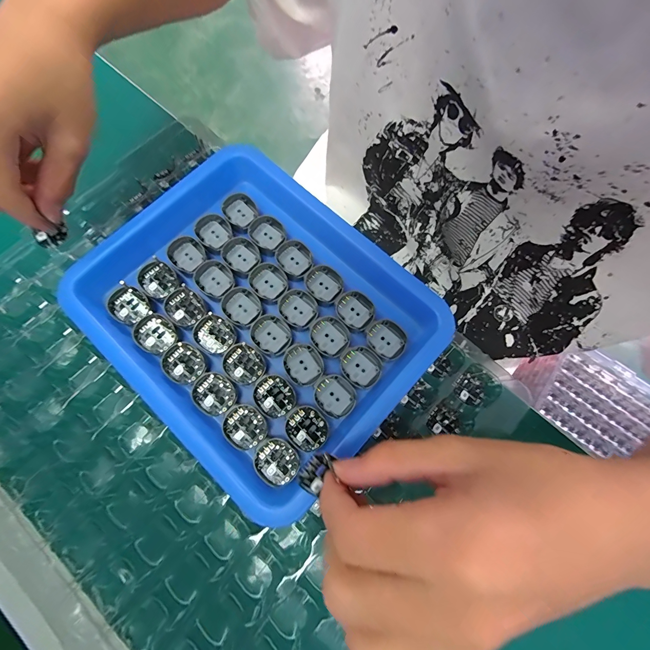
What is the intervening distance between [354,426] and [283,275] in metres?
0.118

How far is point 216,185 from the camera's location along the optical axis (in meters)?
0.253

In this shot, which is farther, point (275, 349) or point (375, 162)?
point (375, 162)

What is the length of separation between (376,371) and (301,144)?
1.258m

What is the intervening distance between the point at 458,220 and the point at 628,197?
0.116 metres

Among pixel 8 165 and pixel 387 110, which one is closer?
pixel 8 165

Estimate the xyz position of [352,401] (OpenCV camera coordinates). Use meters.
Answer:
(0.018, 0.051, 0.215)

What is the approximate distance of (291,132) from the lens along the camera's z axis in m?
1.280

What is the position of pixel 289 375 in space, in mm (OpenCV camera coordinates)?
(-24, 34, 219)

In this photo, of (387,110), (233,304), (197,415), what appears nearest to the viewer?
(197,415)

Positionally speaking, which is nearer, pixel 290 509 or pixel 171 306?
pixel 290 509

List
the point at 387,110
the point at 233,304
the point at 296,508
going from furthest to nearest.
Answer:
the point at 387,110 → the point at 233,304 → the point at 296,508

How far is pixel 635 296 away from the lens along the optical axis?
0.684 feet

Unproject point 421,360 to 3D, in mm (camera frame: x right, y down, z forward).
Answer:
(61, 23, 206)

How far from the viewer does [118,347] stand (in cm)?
21.8

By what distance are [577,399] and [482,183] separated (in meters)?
0.533

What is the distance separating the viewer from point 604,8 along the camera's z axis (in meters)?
0.146

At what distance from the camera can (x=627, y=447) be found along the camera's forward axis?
56.2cm

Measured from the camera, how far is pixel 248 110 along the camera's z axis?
4.465 ft

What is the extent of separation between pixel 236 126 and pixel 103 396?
4.593ft

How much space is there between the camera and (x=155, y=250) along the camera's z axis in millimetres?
250

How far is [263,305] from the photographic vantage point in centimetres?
23.3

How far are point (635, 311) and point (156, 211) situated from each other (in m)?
0.333
